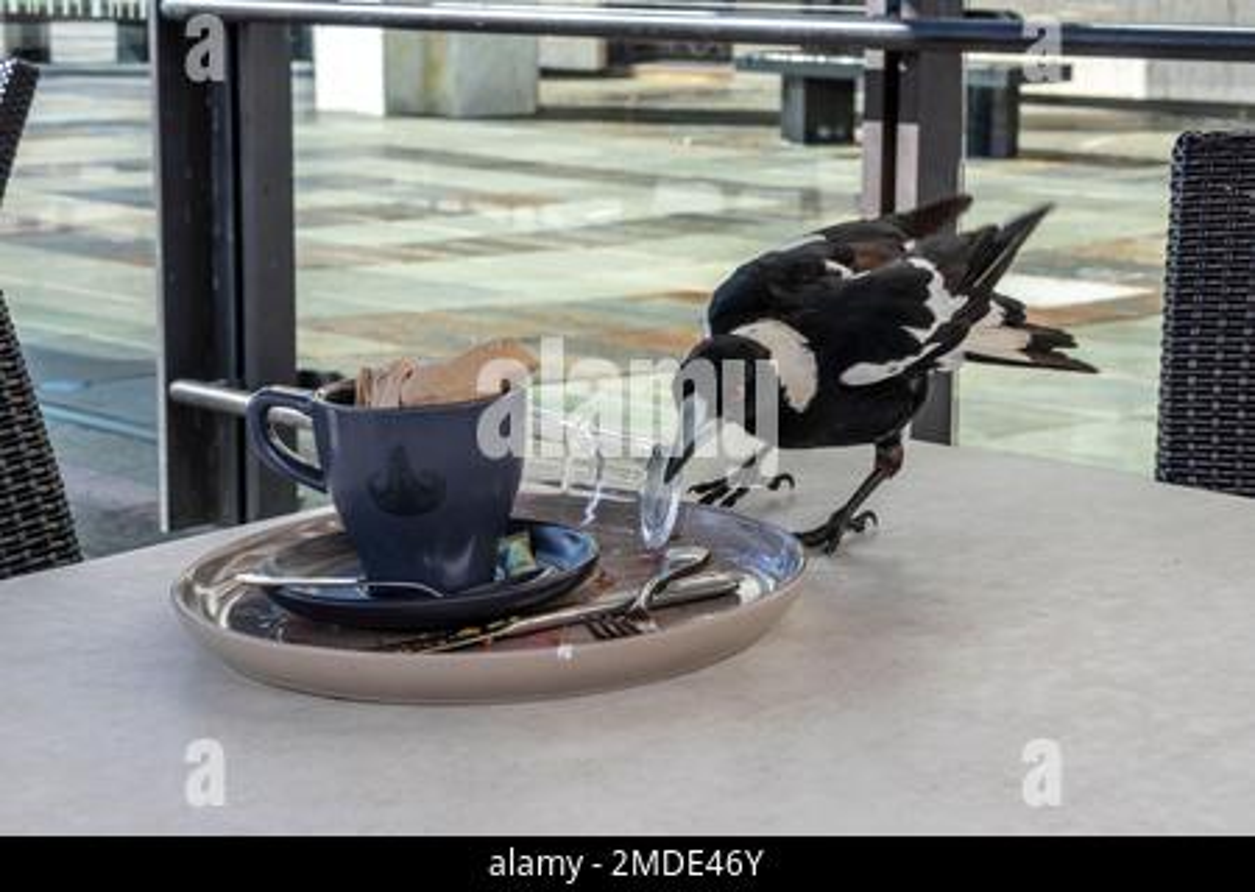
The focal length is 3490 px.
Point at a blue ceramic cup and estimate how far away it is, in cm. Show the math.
Location: (405, 478)
Edges: (249, 411), (508, 519)
Span in the image = √((508 − 249)² + (519 − 411)²) = 281 px
Real span ≈ 12.0 cm
Depth = focal length × real span ÷ span in the image = 3490 × 12.0 ÷ 281 = 149.0 cm
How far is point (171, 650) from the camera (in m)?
1.509
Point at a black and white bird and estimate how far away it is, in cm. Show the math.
Location: (854, 341)
Edges: (665, 475), (1050, 207)
Span in the image = √((1050 − 665)² + (475 − 207)²) = 469 px
Real span ≈ 22.1 cm
Depth = focal length × real span ÷ span in the image = 3490 × 22.1 ÷ 469 = 164.5 cm
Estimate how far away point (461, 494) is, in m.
1.485
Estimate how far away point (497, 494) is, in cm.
149.6
